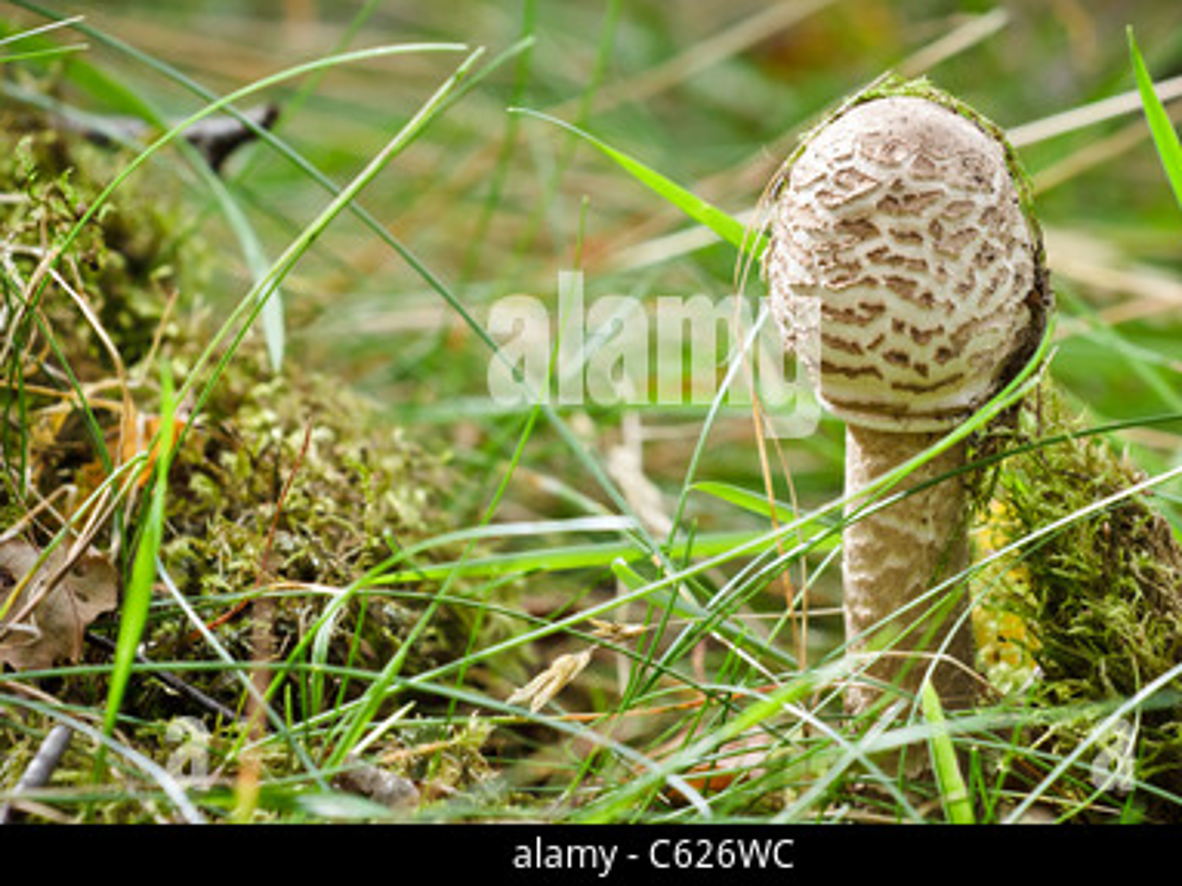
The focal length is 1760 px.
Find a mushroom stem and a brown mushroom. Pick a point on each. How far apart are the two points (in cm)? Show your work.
Mushroom stem: at (908, 569), depth ≈ 35.3 cm
Brown mushroom: at (908, 344), depth ≈ 31.6 cm
Difference in the image plane ≈ 4.4 cm
Depth difference = 35.3 - 31.6 = 3.7 cm
Straight-line distance = √(difference in the image plane² + depth difference²) = √(4.4² + 3.7²) = 5.7 cm
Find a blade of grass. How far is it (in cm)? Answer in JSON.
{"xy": [143, 563], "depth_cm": 29.6}
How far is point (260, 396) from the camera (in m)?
0.43
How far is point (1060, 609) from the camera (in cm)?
34.8
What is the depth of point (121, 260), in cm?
43.5
